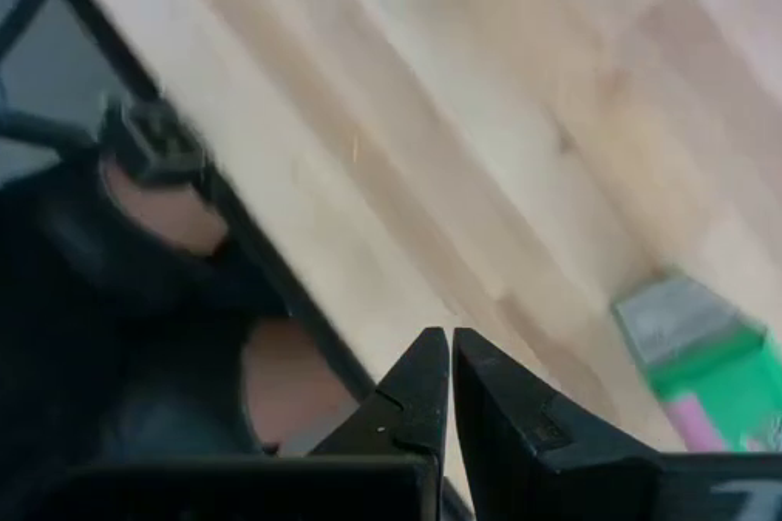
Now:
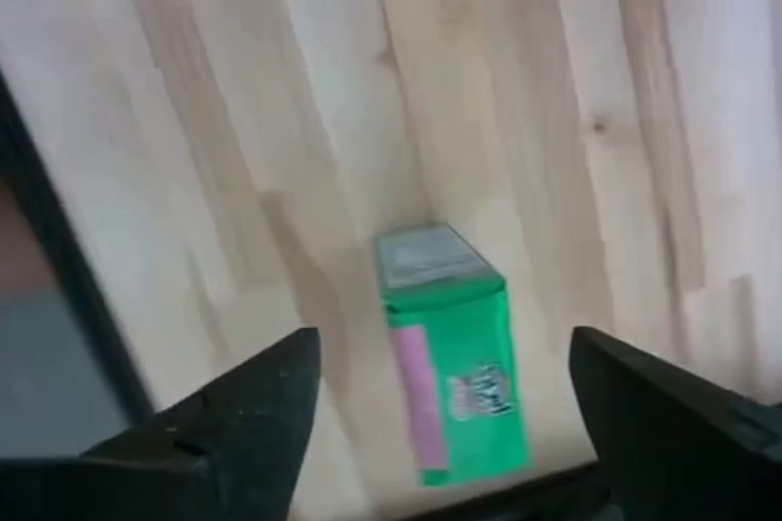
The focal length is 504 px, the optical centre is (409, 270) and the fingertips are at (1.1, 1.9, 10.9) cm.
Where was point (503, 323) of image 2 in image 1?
[776, 367]
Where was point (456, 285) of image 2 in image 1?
[712, 347]
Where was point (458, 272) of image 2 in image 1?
[709, 332]
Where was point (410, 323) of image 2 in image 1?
[678, 393]
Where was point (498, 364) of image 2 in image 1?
out of view
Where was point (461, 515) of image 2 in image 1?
out of view
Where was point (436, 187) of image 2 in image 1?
[653, 239]
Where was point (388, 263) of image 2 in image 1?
[633, 330]
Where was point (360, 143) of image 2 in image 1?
[566, 225]
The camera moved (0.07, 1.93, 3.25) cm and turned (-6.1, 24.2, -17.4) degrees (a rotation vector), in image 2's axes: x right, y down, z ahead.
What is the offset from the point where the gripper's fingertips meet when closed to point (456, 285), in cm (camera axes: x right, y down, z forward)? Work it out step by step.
Match in image 1: (712, 347)
Lens distortion: small
Without the rotation = (712, 347) rotated by (6.1, -24.2, 17.4) degrees = (447, 331)
Disparity in y = 331 − 285 = 46 px
Pixels from centre = 331 − 270 = 61 px
Depth = (focal length × move down − pixels from centre × move ahead) ÷ disparity = (504 × 1.93 − 61 × 3.25) ÷ 46 = (972.72 − 198.25) ÷ 46 = 774.47 ÷ 46 = 16.8 cm
Right of the camera = (x − centre x) × depth ÷ focal length = (456 − 409) × 16.8 ÷ 504 = 1.6 cm
Down from the camera = (y − centre y) × depth ÷ focal length = (285 − 270) × 16.8 ÷ 504 = 0.5 cm
Offset = (right, down, depth) − fingertips = (1.6, 0.5, 16.8) − (1.1, 1.9, 10.9) = (0.5, -1.4, 5.9) cm
If I closed now, would that point be between the fingertips? no
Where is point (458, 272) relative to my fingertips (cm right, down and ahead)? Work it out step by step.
Match in image 1: (709, 332)
Lens distortion: small
Without the rotation = (709, 332) rotated by (6.1, -24.2, 17.4) degrees = (449, 319)
Disparity in y = 319 − 272 = 47 px
Pixels from centre = 319 − 270 = 49 px
Depth = (focal length × move down − pixels from centre × move ahead) ÷ disparity = (504 × 1.93 − 49 × 3.25) ÷ 47 = (972.72 − 159.25) ÷ 47 = 813.47 ÷ 47 = 17.3 cm
Right of the camera = (x − centre x) × depth ÷ focal length = (458 − 409) × 17.3 ÷ 504 = 1.7 cm
Down from the camera = (y − centre y) × depth ÷ focal length = (272 − 270) × 17.3 ÷ 504 = 0.1 cm
Offset = (right, down, depth) − fingertips = (1.7, 0.1, 17.3) − (1.1, 1.9, 10.9) = (0.6, -1.8, 6.4) cm
If I closed now, would that point be between the fingertips? no
